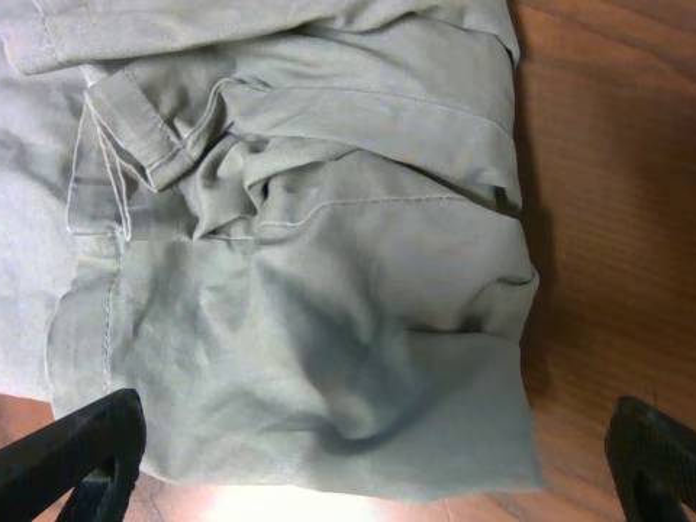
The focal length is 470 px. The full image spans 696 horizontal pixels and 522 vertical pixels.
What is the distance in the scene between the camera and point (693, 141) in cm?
17.1

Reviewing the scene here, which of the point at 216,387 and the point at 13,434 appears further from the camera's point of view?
the point at 13,434

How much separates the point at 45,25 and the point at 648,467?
0.23m

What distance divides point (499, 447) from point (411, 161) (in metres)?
0.10

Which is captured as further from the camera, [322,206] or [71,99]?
[71,99]

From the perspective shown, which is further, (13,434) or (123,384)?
(13,434)

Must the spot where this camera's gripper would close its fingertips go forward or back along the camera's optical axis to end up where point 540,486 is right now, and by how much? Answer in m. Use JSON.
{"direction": "forward", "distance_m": 0.040}

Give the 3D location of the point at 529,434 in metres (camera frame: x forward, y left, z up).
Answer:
(0.142, -0.056, -0.053)

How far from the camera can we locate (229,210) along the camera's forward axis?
0.19 metres

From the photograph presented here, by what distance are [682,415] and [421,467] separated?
9.6 centimetres

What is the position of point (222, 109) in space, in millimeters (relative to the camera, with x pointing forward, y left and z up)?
(203, 53, 64)

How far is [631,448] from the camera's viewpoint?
8.4 cm

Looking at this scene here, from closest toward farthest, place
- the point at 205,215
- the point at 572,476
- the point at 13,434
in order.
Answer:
the point at 572,476 → the point at 205,215 → the point at 13,434

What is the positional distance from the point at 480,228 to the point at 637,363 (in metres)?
0.08

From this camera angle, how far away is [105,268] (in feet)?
0.62

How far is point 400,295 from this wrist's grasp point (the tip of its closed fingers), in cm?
7.3

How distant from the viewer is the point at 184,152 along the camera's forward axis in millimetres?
198

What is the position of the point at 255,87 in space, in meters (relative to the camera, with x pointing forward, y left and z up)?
(0.192, 0.037, 0.070)

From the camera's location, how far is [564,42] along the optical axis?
188mm

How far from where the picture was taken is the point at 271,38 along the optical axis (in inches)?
7.25

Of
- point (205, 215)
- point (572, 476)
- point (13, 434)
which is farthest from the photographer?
point (13, 434)

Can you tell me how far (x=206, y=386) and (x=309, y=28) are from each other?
0.14m

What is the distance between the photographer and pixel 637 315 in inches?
6.50

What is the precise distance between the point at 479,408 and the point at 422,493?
0.101 ft

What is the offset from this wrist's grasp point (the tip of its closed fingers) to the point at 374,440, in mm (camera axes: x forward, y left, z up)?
(52, -3, -22)

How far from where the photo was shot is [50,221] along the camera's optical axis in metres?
0.21

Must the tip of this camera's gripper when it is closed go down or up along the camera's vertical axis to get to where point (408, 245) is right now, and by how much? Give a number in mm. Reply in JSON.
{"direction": "up", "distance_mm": 40}
